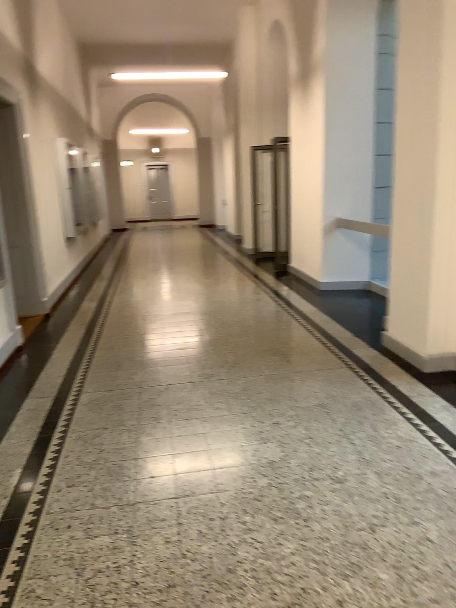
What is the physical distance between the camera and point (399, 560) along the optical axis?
1961mm

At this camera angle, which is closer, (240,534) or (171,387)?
(240,534)

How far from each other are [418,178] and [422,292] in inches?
33.5

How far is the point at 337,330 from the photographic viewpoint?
4.93 metres

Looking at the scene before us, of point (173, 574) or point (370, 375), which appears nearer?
point (173, 574)

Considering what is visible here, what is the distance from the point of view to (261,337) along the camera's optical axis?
15.8 feet

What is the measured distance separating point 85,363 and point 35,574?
7.86 ft

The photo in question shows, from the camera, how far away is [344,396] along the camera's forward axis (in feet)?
11.3

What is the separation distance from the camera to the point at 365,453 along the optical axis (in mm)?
2719

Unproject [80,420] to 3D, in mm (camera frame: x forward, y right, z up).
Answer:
(3225, -943, -752)

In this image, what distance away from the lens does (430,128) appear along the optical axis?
11.9 ft

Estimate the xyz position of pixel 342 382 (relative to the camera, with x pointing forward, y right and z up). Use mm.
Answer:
(3684, 822, -583)

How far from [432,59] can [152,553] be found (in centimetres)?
350

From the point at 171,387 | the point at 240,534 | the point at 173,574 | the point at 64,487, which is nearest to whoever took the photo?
the point at 173,574

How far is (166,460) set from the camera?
2727 mm

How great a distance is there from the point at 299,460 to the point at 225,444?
44cm

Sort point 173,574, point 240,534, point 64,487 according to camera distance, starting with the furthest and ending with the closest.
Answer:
1. point 64,487
2. point 240,534
3. point 173,574

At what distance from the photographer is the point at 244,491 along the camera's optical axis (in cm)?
243

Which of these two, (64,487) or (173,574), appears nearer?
(173,574)

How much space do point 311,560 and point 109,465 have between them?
3.96 feet

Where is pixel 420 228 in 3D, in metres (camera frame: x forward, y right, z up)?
(3.82, 1.44, 0.56)

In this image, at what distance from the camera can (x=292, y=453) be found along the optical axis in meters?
2.75

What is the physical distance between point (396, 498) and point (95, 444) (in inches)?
65.2
